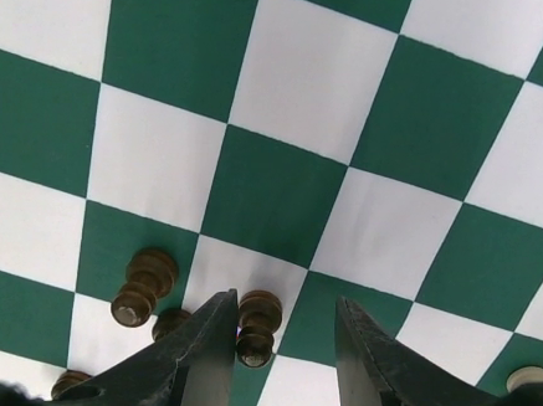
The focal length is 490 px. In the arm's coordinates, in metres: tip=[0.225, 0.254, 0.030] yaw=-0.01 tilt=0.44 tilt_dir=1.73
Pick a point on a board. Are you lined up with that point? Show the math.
Board: at (390, 116)
Going straight down, the gripper lands at: (287, 287)
Offset right in the image ~ 0.029 m
Offset up in the image ~ 0.057 m
Image right, in the arm's axes = (cos(yaw), sin(yaw)) = (cos(-0.01), sin(-0.01)) = (1.000, -0.010)
Image up, in the arm's axes = (-sin(yaw), cos(yaw)) = (0.010, 1.000)
Move = offset right * image right + offset up * image up = 0.029 * (1.000, -0.010) + 0.057 * (0.010, 1.000) = (0.030, 0.057) m
Goal = tip + move = (0.225, 0.254) + (0.030, 0.057) = (0.255, 0.311) m
Length of the move = sqrt(0.030**2 + 0.057**2) = 0.064 m
Lined up (within 0.02 m)? 0.064 >= 0.02, so no
